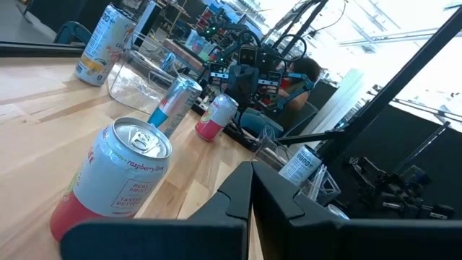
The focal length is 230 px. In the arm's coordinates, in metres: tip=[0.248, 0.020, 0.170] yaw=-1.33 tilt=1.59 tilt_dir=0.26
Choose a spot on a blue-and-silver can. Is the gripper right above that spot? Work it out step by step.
Blue-and-silver can: at (185, 89)
Where the gripper would land: below the picture
Error right in the picture: about -0.073 m
Error up in the picture: about 0.307 m
Picture right, in the arm's axes = (cos(yaw), sin(yaw)) = (cos(-1.33), sin(-1.33)) = (0.238, -0.971)
Picture up, in the arm's axes = (-sin(yaw), cos(yaw)) = (0.971, 0.238)
Move = error right * picture right + error up * picture up = -0.073 * (0.238, -0.971) + 0.307 * (0.971, 0.238) = (0.281, 0.144) m
Target = tip + move = (0.248, 0.020) + (0.281, 0.144) = (0.529, 0.164) m
Length of the move = sqrt(0.281^2 + 0.144^2) = 0.316 m
Lined up (within 0.02 m)? 0.316 >= 0.02, so no
